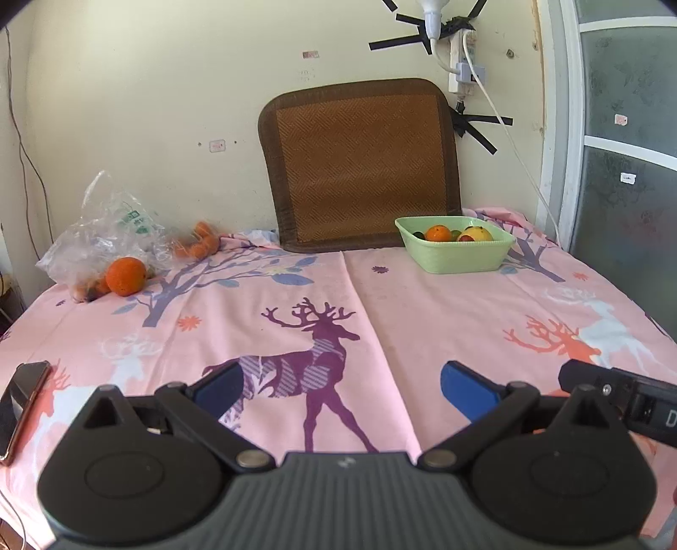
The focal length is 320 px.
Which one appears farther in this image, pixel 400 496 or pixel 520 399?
pixel 520 399

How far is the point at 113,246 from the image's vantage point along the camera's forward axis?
0.461 metres

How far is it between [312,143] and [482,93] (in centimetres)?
39.9

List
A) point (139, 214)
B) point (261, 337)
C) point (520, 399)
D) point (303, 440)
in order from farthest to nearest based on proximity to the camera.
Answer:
point (139, 214) > point (261, 337) > point (303, 440) > point (520, 399)

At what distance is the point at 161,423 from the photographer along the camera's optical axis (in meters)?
0.079

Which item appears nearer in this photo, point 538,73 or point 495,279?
point 495,279

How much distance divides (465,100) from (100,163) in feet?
2.733

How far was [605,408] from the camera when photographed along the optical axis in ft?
0.211

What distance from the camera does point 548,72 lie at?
505 mm

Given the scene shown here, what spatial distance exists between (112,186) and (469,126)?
0.735 m

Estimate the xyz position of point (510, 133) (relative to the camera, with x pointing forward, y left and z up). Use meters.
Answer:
(0.599, -0.385, 0.369)

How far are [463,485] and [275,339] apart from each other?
0.962ft

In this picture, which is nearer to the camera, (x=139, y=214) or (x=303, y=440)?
(x=303, y=440)

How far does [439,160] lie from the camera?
59.5cm

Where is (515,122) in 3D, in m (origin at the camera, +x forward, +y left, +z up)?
(0.586, -0.397, 0.397)

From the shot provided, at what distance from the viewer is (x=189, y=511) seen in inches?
1.59

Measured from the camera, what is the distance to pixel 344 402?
0.251 metres

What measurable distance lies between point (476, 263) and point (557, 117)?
1.594ft

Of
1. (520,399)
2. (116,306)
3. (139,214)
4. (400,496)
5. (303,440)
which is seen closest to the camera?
(400,496)

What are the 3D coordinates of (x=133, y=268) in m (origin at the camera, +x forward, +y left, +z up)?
(0.423, 0.344, 0.036)

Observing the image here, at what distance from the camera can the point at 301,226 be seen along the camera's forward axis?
25.05 inches

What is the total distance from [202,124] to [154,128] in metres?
0.115

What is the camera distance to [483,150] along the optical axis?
0.615m
